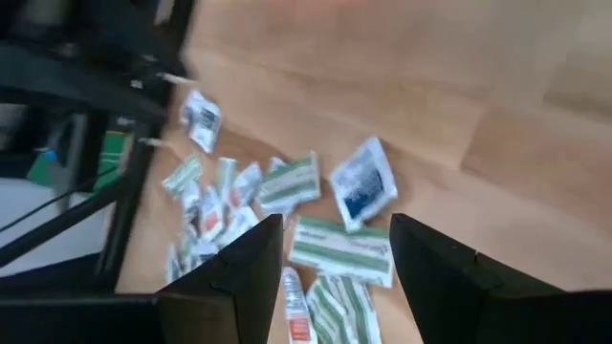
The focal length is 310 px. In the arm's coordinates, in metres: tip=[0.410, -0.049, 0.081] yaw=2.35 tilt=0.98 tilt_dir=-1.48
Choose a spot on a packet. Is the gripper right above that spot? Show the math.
Packet: at (361, 182)
Where the gripper would land: (455, 228)
Error right in the image ≈ -0.057 m
Error up in the image ≈ 0.033 m
Image right, in the arm's axes = (cos(yaw), sin(yaw)) = (cos(2.35), sin(2.35)) = (-0.703, 0.711)
Image up, in the arm's axes = (-sin(yaw), cos(yaw)) = (-0.711, -0.703)
Move = error right * image right + error up * image up = -0.057 * (-0.703, 0.711) + 0.033 * (-0.711, -0.703) = (0.017, -0.064) m
Goal = tip + move = (0.410, -0.049) + (0.017, -0.064) = (0.427, -0.113) m
Distance to move = sqrt(0.017^2 + (-0.064)^2) = 0.066 m
Lined up (within 0.02 m)? 0.066 >= 0.02, so no
